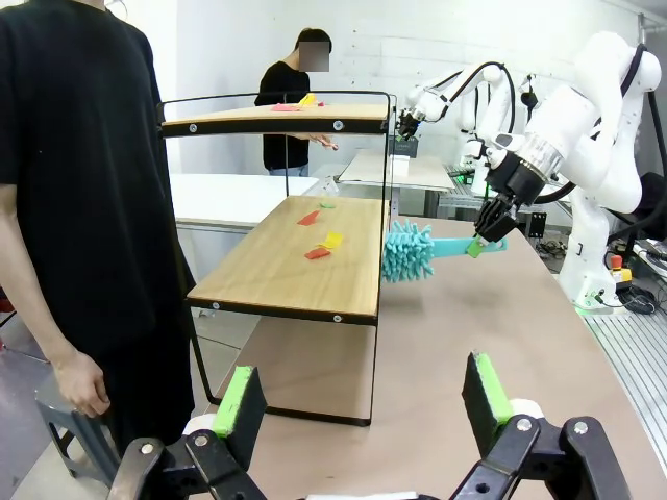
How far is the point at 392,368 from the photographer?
52.0cm

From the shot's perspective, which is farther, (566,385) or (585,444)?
(566,385)

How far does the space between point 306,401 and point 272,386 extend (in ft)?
0.181

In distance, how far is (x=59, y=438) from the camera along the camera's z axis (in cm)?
103.0

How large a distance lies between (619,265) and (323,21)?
10.565 feet

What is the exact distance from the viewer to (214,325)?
6.656 ft

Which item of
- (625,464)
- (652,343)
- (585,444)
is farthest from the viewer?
(652,343)

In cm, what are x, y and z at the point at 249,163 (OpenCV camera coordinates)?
(-71.1, -82.5, 277.6)

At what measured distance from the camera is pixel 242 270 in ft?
1.423

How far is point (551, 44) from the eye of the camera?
275.1cm

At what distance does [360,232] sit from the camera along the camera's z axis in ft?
1.804

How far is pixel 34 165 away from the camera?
371mm

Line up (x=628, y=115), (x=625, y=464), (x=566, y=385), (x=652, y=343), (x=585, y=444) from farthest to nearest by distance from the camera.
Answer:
(x=652, y=343) > (x=628, y=115) > (x=566, y=385) > (x=625, y=464) > (x=585, y=444)

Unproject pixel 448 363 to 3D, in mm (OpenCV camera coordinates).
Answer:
(158, 138, 527)

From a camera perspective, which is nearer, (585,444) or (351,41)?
(585,444)

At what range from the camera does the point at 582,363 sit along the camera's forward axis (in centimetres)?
50.9

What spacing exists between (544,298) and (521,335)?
162mm

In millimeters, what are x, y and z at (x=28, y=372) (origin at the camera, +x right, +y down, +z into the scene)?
(-1770, 583, 1546)

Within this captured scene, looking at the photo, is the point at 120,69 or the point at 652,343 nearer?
the point at 120,69

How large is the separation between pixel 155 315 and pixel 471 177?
6.971ft

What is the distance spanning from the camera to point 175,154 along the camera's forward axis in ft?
5.823

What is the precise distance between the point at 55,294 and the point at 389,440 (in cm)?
50.3

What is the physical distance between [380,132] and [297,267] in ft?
0.698
